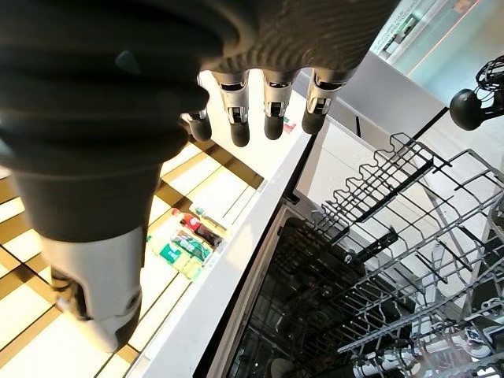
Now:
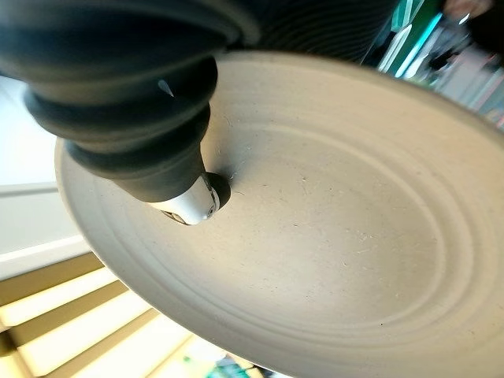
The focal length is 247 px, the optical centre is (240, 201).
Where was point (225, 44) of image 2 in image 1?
on the gripper
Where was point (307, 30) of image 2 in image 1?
moved
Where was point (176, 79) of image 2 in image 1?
on the gripper
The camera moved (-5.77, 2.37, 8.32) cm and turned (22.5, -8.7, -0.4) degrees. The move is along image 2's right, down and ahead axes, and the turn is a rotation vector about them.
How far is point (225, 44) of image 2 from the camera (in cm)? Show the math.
Match in image 1: it moves with the camera, so can't triangulate
Depth by eye ~ 6.2 cm
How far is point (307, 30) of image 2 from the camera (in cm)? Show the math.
Match in image 1: it moved, so can't triangulate
Depth by eye ~ 9.5 cm
